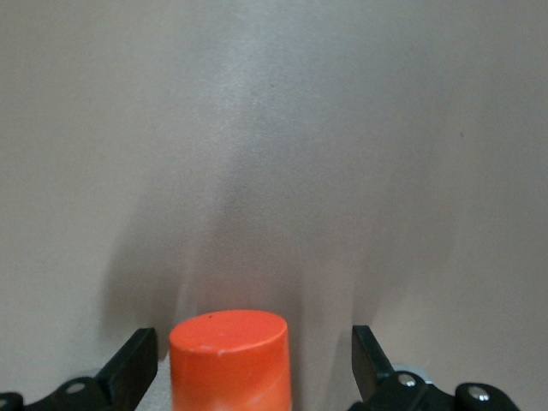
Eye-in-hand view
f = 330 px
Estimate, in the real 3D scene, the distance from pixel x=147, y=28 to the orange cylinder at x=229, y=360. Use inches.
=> roughly 5.7 inches
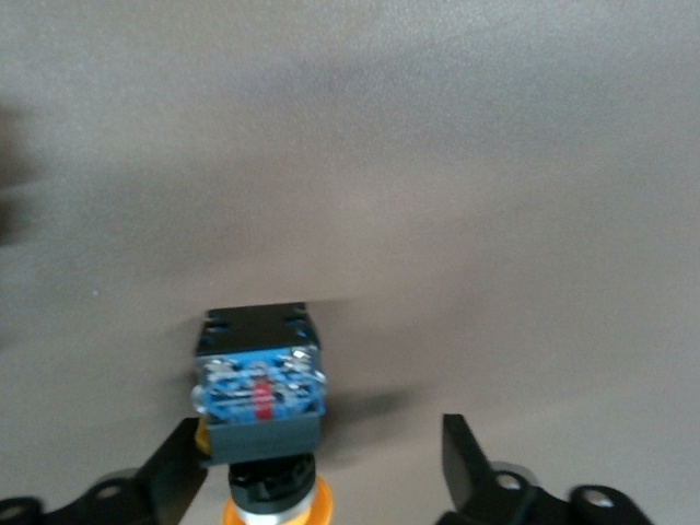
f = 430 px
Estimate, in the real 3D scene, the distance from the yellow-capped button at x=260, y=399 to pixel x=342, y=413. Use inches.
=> roughly 2.0 inches
